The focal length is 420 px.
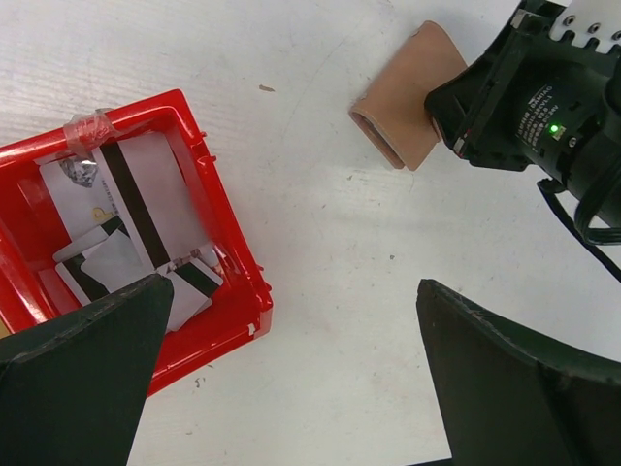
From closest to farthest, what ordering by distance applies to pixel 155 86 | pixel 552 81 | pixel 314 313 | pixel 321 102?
pixel 552 81, pixel 155 86, pixel 321 102, pixel 314 313

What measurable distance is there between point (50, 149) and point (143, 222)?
80 millimetres

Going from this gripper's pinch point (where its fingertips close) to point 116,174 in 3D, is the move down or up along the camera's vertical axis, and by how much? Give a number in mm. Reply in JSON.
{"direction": "up", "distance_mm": 57}

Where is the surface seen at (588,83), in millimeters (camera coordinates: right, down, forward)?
(144, -78, 218)

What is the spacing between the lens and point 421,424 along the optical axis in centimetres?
44.0

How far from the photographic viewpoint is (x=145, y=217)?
28.0 cm

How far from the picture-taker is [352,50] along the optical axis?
34.8 centimetres

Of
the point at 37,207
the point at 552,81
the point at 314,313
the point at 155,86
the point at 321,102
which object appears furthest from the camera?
the point at 314,313

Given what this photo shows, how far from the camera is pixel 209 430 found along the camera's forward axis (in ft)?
1.139

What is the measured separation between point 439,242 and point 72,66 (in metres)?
0.336

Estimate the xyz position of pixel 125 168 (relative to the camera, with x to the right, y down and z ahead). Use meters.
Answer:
(-0.122, -0.043, 0.276)

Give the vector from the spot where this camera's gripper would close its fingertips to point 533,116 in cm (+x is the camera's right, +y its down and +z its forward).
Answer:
(13.1, -8.4, 8.6)

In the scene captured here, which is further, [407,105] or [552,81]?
[407,105]

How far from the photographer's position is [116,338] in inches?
4.27

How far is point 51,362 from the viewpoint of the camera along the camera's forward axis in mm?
81

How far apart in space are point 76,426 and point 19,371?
1.00 inches

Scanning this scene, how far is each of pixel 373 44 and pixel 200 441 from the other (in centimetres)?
36.2

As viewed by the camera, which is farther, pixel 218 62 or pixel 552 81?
pixel 218 62

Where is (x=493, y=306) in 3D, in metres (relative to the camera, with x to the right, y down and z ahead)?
(0.198, 0.080, 0.455)

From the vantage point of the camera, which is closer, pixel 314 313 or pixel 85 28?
pixel 85 28

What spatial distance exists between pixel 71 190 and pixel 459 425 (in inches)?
10.53

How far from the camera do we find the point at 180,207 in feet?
0.985

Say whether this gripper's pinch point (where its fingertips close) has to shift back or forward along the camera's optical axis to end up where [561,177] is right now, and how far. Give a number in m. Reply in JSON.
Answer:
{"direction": "forward", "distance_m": 0.078}

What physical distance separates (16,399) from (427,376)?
1.371 feet

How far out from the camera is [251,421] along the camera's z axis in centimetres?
36.2

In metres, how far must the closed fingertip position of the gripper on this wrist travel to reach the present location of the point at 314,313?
0.227

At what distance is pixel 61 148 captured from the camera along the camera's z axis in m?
0.213
